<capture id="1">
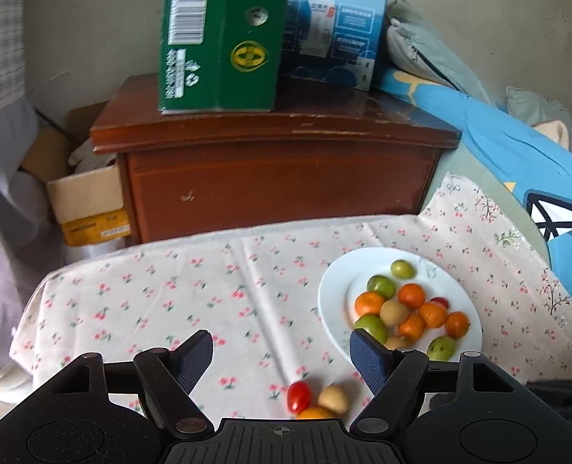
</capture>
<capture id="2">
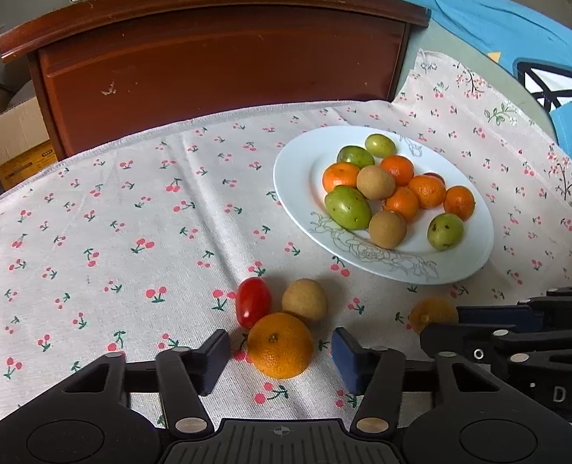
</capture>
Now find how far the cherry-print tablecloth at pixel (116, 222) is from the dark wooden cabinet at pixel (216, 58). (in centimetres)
About 18.9 centimeters apart.
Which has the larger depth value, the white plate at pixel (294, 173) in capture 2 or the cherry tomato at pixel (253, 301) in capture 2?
The white plate is deeper.
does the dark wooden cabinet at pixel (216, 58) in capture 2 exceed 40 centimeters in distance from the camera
no
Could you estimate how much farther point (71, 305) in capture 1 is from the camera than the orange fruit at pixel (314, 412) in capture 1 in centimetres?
Estimated 6.2 centimeters.
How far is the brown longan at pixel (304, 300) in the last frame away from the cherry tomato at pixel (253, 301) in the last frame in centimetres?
It comes to 2.9 centimeters.
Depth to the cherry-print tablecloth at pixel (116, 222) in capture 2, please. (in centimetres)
21.9 centimeters from the camera.
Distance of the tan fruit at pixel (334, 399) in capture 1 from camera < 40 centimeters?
yes
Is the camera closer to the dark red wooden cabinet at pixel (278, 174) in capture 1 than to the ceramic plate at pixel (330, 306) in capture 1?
no
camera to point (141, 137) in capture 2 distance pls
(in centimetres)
It's about 28.9 centimeters away.
